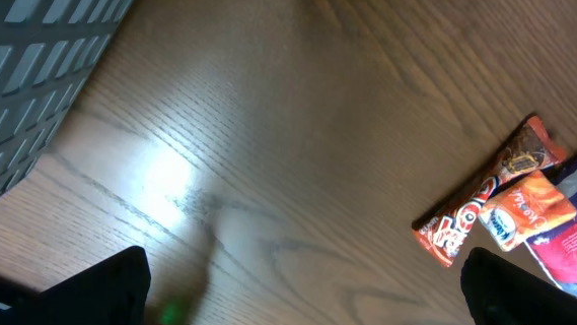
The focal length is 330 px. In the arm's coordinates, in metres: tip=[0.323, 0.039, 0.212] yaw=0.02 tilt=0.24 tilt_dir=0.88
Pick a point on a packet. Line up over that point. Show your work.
Packet: at (528, 153)
Going straight down, the gripper lands at: (266, 120)
Offset right in the picture ≈ 0.256 m
Offset up in the picture ≈ -0.031 m
Picture right, in the arm's axes = (cos(yaw), sin(yaw)) = (cos(0.02), sin(0.02)) = (1.000, 0.020)
Picture up, in the arm's axes = (-sin(yaw), cos(yaw)) = (-0.020, 1.000)
Move = offset right × picture right + offset up × picture up = 0.256 × (1.000, 0.020) + (-0.031) × (-0.020, 1.000) = (0.257, -0.026) m
Target = tip + move = (0.323, 0.039) + (0.257, -0.026) = (0.580, 0.013) m
Distance to move = √(0.257² + (-0.026)²) = 0.258 m
Lined up before the move (within 0.02 m)? 0.258 ≥ 0.02, so no
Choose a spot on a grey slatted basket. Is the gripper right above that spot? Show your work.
Grey slatted basket: at (53, 8)
Going straight down, the gripper lands at: (266, 120)
Offset right in the picture ≈ -0.093 m
Offset up in the picture ≈ 0.078 m
Picture right, in the arm's axes = (cos(yaw), sin(yaw)) = (cos(0.02), sin(0.02)) = (1.000, 0.020)
Picture up, in the arm's axes = (-sin(yaw), cos(yaw)) = (-0.020, 1.000)
Move = offset right × picture right + offset up × picture up = -0.093 × (1.000, 0.020) + 0.078 × (-0.020, 1.000) = (-0.095, 0.076) m
Target = tip + move = (0.323, 0.039) + (-0.095, 0.076) = (0.228, 0.115) m
Distance to move = √((-0.095)² + 0.076²) = 0.122 m
Lined up (within 0.02 m)? 0.122 ≥ 0.02, so no
